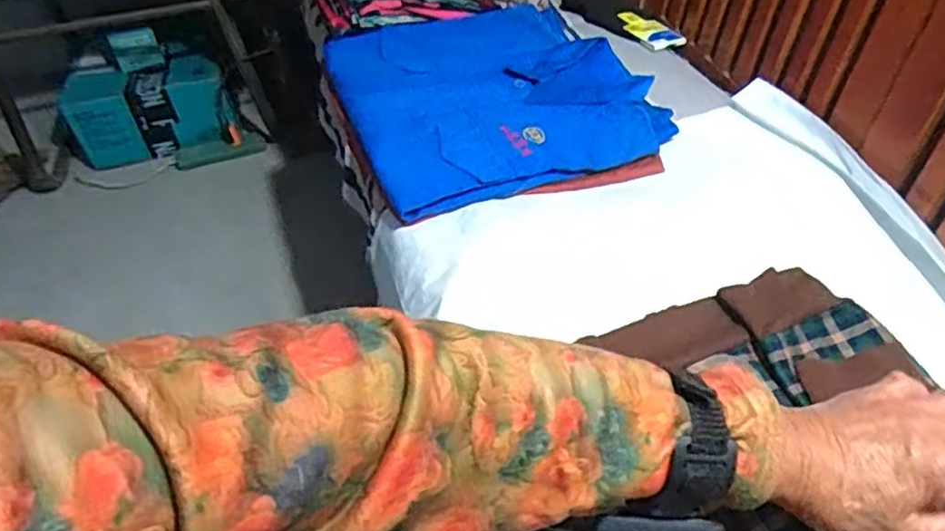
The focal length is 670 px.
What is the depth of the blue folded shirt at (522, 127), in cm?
82.7
